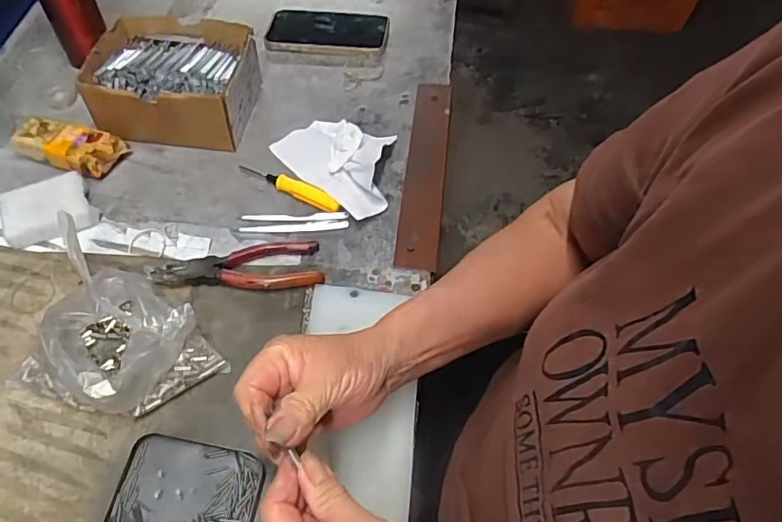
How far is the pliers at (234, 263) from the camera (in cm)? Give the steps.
Edges: (157, 283), (321, 272)
Physical size parallel to the image plane ≈ 14.8 cm
Size in the image = √((321 - 157)² + (283 - 272)²) = 164 px
Focal length ≈ 540 px
Distance = focal length · physical size / size in the image = 540 · 14.8 / 164 = 48.7 cm
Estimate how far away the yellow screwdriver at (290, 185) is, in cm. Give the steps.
Edges: (240, 165), (341, 210)
Physical size parallel to the image plane ≈ 11.0 cm
Size in the image = √((341 - 240)² + (210 - 165)²) = 111 px
Distance = focal length · physical size / size in the image = 540 · 11.0 / 111 = 53.5 cm
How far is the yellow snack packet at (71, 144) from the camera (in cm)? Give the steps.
Edges: (15, 131), (122, 160)
Physical size parallel to the image plane ≈ 11.6 cm
Size in the image = √((122 - 15)² + (160 - 131)²) = 111 px
Distance = focal length · physical size / size in the image = 540 · 11.6 / 111 = 56.4 cm
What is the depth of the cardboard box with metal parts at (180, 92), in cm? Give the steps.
Edges: (77, 83), (262, 83)
Physical size parallel to the image plane ≈ 20.1 cm
Size in the image = 262 - 77 = 185 px
Distance = focal length · physical size / size in the image = 540 · 20.1 / 185 = 58.7 cm
